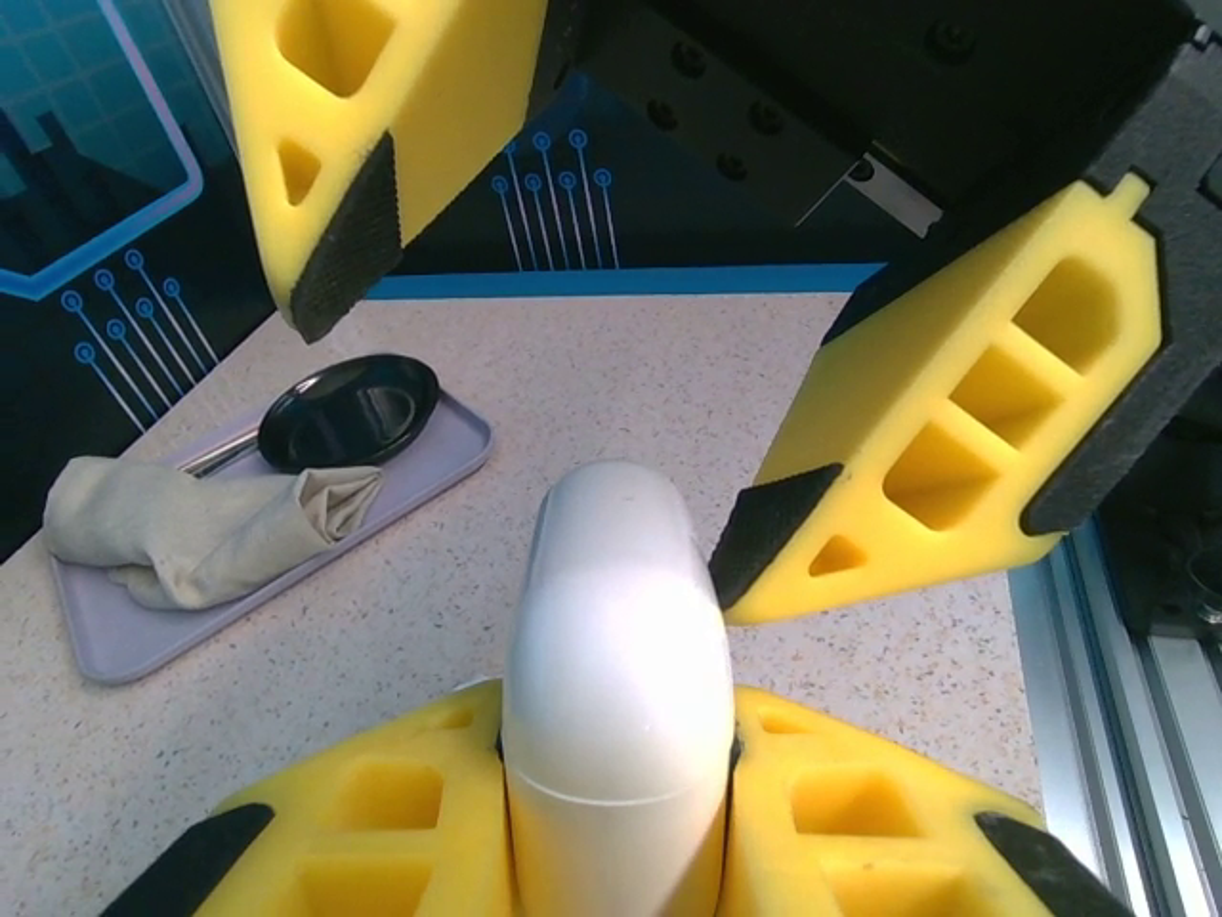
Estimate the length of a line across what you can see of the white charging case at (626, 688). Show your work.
Actual size ~ 2.0 cm
Edges: (503, 688), (732, 688)
Size in the image = 732 - 503 = 229 px
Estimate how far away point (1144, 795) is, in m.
0.318
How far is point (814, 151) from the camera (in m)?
0.125
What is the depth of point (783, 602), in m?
0.084
